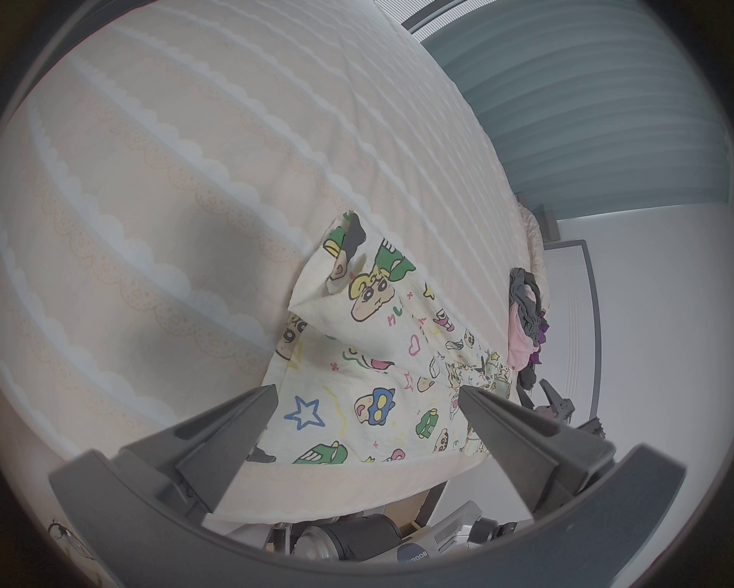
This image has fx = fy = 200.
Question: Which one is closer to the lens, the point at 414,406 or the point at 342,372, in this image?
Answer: the point at 342,372

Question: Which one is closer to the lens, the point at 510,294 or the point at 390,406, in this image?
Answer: the point at 390,406

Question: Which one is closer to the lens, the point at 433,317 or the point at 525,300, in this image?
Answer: the point at 433,317

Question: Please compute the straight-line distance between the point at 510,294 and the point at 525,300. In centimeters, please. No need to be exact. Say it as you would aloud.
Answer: six centimetres

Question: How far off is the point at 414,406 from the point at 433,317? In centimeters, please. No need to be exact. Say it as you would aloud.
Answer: eleven centimetres

